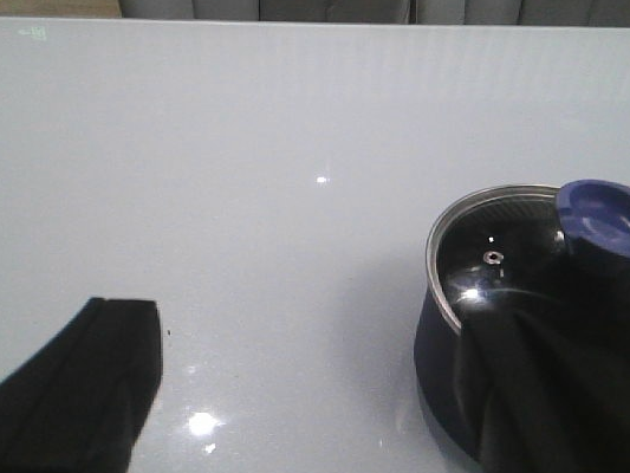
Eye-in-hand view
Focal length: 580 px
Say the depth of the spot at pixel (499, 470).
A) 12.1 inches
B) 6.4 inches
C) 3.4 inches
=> C) 3.4 inches
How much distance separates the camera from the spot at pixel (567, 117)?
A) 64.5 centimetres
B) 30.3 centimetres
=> A) 64.5 centimetres
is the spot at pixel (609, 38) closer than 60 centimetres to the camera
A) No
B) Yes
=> A) No
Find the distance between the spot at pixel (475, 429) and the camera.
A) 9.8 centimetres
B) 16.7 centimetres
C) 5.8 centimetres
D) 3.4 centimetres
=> A) 9.8 centimetres
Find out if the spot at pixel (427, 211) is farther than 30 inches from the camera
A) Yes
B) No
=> B) No
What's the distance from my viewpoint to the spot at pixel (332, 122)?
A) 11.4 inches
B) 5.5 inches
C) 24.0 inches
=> C) 24.0 inches
